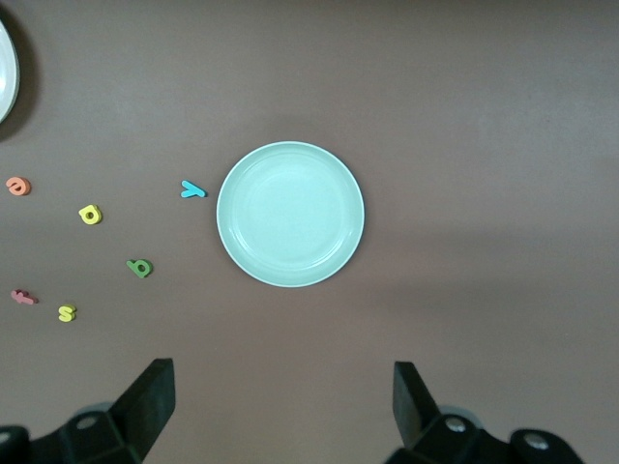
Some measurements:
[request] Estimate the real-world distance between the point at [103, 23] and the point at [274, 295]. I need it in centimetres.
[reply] That's roughly 42.9 centimetres.
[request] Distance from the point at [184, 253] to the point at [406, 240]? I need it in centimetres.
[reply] I get 32.1 centimetres.
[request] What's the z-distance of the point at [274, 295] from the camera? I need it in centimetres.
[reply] I'd say 55.3 centimetres.
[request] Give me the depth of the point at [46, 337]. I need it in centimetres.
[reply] 57.2 centimetres or so.
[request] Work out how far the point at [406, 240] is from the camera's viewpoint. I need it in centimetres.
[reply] Around 53.4 centimetres.
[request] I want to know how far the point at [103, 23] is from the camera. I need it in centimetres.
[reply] About 48.3 centimetres.
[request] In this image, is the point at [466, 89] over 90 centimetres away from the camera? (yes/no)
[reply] No
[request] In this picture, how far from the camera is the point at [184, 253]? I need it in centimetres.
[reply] Somewhere near 54.3 centimetres.
